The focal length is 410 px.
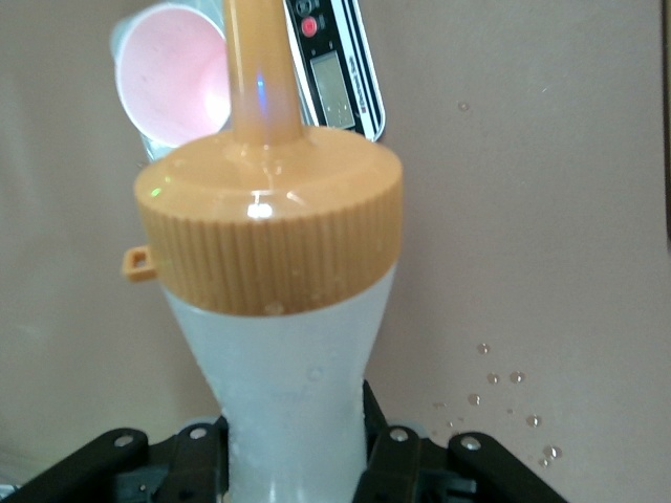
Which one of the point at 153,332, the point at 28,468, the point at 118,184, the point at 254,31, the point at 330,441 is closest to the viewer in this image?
the point at 254,31

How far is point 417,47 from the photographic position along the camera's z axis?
0.306 meters

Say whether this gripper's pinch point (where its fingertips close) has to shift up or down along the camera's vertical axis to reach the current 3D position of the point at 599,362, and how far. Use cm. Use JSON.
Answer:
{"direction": "down", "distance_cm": 3.0}

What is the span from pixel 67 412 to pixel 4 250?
211mm

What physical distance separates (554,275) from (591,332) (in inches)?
2.25

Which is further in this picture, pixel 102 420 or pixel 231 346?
pixel 102 420

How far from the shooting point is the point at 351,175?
3.42 inches

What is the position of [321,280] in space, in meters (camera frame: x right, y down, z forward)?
(-0.004, 0.006, 0.086)

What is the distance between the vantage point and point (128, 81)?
24.3cm

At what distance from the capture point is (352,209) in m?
0.081

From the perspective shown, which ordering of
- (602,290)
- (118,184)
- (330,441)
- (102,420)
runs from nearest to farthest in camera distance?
(330,441) → (602,290) → (118,184) → (102,420)

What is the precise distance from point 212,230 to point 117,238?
1.306 feet

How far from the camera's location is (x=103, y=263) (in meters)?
0.431

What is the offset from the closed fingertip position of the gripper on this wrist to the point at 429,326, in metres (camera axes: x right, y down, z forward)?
(0.092, 0.005, 0.195)

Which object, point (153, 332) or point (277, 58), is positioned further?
point (153, 332)

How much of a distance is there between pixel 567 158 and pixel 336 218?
28.5cm

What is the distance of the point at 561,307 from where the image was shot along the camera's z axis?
32.7 centimetres

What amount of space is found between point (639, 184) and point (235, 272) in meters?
0.324

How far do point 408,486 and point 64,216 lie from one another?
467mm

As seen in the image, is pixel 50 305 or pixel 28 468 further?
pixel 28 468

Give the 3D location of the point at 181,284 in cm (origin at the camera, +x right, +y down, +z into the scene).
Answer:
(-3.3, 0.7, 8.6)

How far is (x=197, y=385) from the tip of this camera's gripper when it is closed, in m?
0.322

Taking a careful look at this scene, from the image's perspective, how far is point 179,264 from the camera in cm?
8.3

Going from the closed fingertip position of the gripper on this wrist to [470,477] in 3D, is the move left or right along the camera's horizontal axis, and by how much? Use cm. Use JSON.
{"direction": "right", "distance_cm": 4.4}

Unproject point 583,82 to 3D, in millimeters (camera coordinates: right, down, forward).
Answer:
(174, -122, 285)

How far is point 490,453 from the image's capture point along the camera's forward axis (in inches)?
4.12

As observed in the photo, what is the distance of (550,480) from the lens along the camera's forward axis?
1.198 feet
